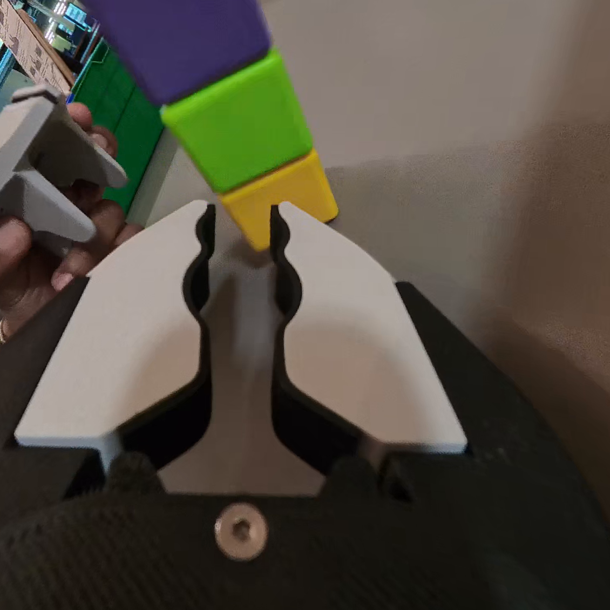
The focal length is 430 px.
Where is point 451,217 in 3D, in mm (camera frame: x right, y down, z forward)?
(47, -31, 149)

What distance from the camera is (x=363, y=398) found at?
0.250ft

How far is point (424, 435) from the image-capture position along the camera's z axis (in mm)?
73

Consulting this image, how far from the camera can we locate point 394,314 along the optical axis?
0.303 feet

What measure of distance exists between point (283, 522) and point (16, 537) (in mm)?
31

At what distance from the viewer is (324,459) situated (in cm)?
7.9

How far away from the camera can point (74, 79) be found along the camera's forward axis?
97.2cm

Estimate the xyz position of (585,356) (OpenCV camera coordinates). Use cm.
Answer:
(6.3, 1.0, 11.3)

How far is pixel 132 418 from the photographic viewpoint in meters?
0.067

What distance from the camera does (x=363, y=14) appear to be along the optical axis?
22.6cm

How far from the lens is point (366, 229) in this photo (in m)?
0.175

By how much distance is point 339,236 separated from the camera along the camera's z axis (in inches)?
4.40

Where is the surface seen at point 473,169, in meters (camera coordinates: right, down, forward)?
(0.055, -0.046, 0.147)
